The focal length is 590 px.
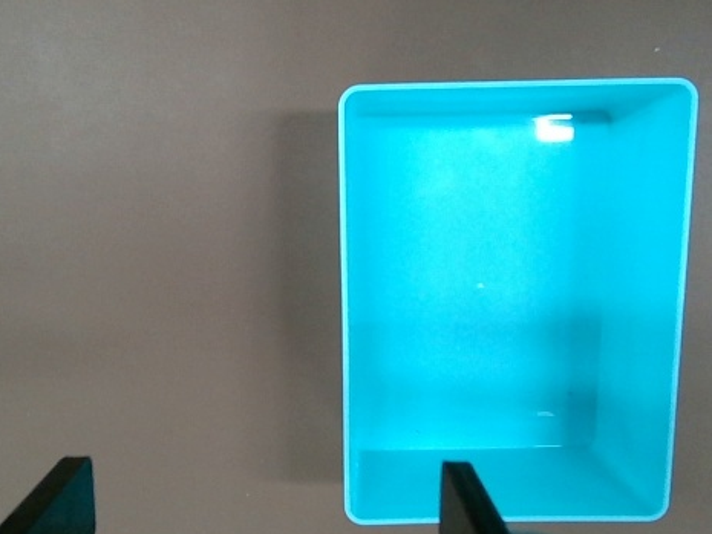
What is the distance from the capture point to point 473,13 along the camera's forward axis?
491 millimetres

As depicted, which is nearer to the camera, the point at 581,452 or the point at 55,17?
the point at 55,17

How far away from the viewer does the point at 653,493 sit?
18.17 inches

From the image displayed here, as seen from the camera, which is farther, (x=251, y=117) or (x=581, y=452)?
(x=581, y=452)

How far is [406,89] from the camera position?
0.40 metres

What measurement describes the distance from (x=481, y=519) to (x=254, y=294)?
41.4cm

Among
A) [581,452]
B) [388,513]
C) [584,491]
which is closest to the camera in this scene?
[388,513]

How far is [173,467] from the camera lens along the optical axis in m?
0.54

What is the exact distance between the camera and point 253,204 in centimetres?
50.6

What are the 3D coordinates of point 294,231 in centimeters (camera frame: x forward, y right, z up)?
(51.1, -5.4, 3.1)

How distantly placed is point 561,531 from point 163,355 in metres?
0.40

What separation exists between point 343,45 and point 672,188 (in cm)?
27.2

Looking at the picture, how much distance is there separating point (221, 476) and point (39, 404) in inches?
7.12

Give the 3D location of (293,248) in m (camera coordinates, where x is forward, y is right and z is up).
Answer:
(0.513, -0.055, 0.016)

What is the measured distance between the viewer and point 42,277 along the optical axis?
0.51m

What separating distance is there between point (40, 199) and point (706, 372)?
60.8cm

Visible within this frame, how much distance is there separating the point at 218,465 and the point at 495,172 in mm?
362

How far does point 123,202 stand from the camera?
500mm

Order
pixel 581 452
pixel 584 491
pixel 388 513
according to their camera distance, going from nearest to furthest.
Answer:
pixel 388 513 → pixel 584 491 → pixel 581 452

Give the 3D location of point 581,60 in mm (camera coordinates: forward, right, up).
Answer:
(501, 185, 171)

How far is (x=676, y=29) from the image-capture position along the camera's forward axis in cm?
50.1

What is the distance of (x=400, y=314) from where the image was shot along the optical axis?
525 millimetres
